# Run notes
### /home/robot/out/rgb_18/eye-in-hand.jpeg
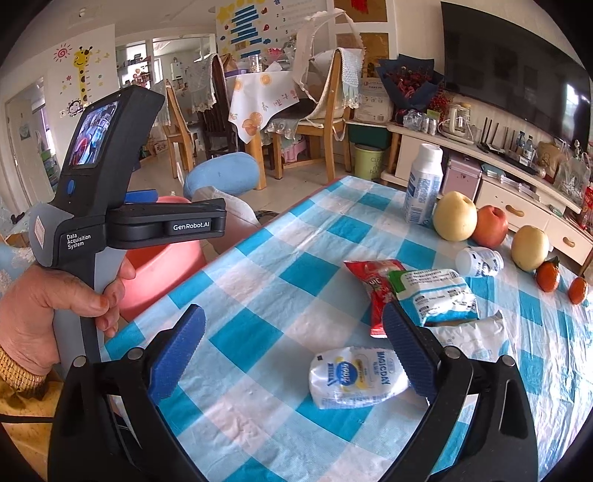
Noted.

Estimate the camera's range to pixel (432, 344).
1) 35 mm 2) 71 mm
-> 2) 71 mm
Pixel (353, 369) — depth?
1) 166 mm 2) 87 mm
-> 1) 166 mm
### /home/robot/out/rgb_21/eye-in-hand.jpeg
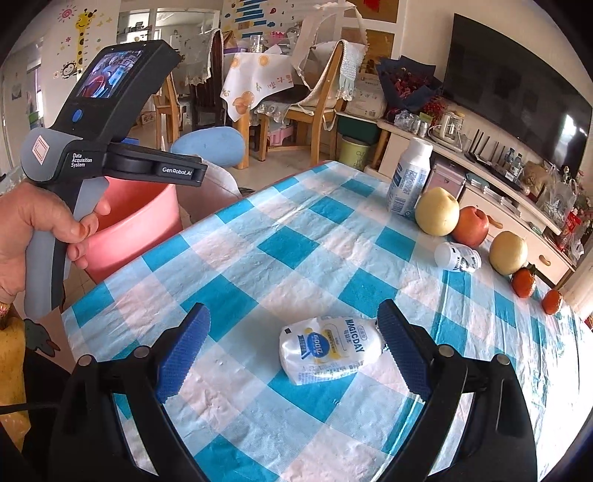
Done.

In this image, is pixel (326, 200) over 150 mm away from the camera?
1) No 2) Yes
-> 2) Yes
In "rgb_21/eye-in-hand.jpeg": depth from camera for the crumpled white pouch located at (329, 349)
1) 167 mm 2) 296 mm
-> 1) 167 mm
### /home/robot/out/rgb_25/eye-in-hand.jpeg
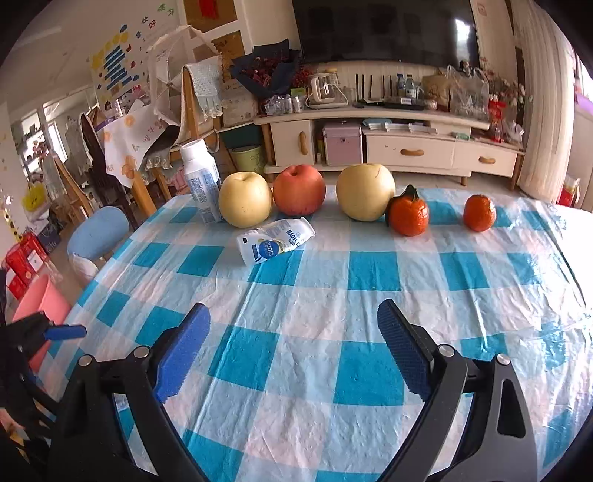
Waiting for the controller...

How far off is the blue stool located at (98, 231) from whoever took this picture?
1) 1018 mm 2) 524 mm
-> 2) 524 mm
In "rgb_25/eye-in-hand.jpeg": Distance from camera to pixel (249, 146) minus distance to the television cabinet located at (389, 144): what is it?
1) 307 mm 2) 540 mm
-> 1) 307 mm
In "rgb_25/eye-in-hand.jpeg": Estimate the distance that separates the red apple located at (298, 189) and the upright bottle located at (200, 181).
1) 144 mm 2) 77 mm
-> 1) 144 mm
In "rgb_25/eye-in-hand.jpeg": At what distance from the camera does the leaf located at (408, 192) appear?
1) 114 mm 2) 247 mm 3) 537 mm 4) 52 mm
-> 2) 247 mm
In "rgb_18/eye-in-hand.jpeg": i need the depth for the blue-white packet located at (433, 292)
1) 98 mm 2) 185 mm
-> 2) 185 mm
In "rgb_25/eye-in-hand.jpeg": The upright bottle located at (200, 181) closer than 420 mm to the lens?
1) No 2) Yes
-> 2) Yes
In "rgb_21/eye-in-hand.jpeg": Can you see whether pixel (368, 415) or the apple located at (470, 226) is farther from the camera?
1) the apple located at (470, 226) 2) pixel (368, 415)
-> 1) the apple located at (470, 226)
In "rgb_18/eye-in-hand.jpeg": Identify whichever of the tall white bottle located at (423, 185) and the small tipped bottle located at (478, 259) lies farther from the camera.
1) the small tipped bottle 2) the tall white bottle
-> 2) the tall white bottle
